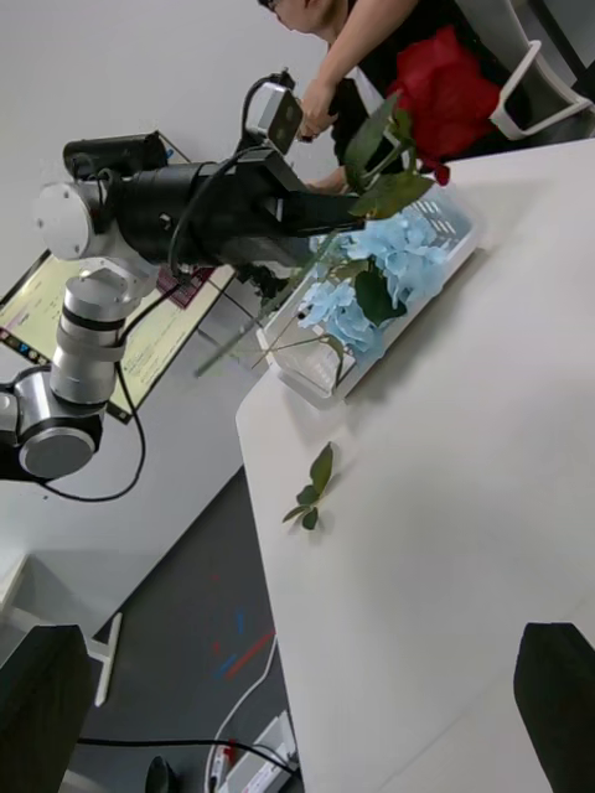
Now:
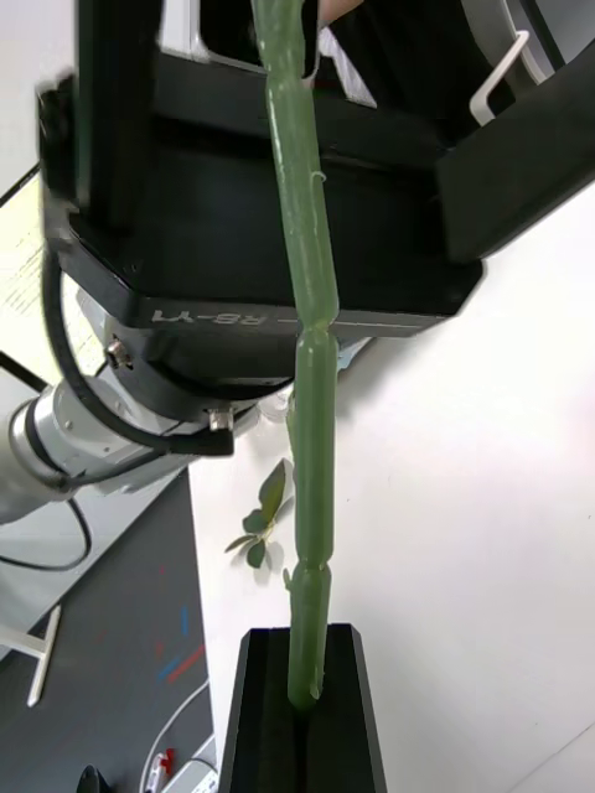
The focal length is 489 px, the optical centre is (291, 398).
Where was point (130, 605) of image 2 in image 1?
[187, 608]
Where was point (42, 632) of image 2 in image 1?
[106, 637]
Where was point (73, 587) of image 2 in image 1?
[132, 595]
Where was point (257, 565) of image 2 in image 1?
[311, 527]
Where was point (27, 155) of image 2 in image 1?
hidden
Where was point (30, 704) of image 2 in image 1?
[97, 704]
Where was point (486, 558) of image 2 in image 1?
[503, 495]
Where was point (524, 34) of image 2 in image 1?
[537, 43]
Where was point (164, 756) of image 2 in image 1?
[226, 745]
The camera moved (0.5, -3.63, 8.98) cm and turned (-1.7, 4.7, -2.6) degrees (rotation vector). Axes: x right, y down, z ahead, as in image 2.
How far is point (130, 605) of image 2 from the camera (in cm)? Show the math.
In image 1: (187, 608)
Lens distortion: small
Without the rotation = (187, 608) rotated by (1.7, -4.7, 2.6) degrees = (137, 590)
Shift in y = 590 - 605 = -15 px
Pixels from centre = 590 - 398 = 192 px
Depth = (focal length * move down - pixels from centre * move ahead) / shift = (489 * (-3.63) - 192 * 8.98) / (-15) = (-1775.07 - 1724.16) / (-15) = -3499.23 / (-15) = 233.3 cm
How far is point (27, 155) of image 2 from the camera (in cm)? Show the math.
In image 1: hidden, so can't triangulate
Depth ≈ 202.6 cm
